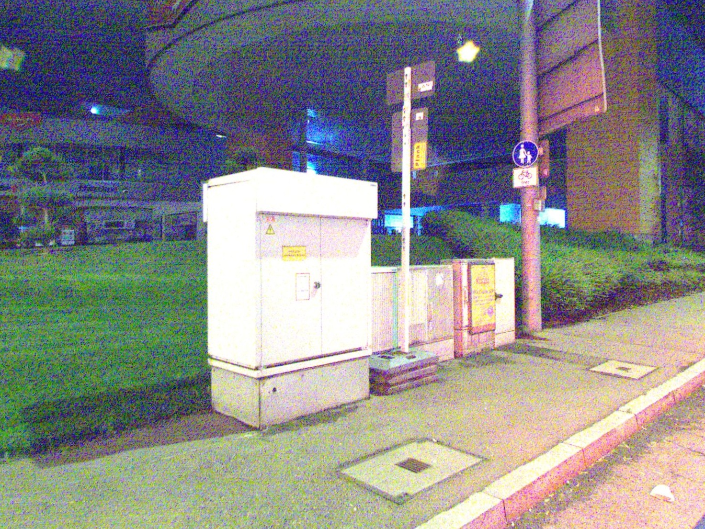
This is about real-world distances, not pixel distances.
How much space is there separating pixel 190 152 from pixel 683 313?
1895 inches

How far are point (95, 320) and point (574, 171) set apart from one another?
25.6 meters

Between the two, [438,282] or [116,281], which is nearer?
[438,282]

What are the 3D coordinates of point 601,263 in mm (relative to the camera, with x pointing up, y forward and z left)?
(32, 11393, -5229)

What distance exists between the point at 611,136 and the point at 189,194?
3887 centimetres

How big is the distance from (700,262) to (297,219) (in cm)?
2153

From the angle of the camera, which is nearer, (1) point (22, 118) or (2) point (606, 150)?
(2) point (606, 150)

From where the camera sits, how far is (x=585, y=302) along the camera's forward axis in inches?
429

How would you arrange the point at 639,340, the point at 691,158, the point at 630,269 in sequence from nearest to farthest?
the point at 639,340 → the point at 630,269 → the point at 691,158

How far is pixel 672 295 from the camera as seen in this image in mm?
14624

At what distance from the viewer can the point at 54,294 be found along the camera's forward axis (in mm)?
6381

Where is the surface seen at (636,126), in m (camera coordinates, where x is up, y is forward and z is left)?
(6.15, 24.73, -13.07)

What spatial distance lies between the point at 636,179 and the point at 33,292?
83.7 feet

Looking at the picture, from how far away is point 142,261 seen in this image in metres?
10.5

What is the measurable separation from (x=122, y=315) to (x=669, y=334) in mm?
7983

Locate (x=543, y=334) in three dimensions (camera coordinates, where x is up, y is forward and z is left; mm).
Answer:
(-1015, 8121, -2860)

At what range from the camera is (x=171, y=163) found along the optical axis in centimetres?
6153

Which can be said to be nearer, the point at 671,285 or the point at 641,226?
the point at 671,285

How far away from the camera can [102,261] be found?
10280 millimetres

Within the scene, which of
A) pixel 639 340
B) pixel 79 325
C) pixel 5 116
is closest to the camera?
pixel 79 325

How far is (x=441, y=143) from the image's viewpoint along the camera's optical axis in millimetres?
50500

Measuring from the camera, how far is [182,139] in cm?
5090

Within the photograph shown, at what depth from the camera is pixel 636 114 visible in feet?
81.1
